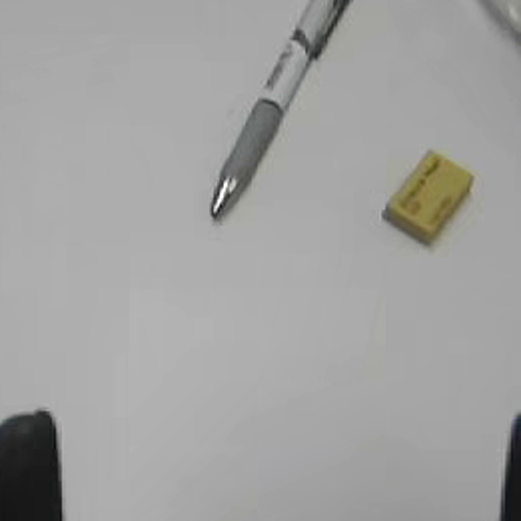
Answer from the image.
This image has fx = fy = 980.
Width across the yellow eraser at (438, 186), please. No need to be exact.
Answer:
~2 centimetres.
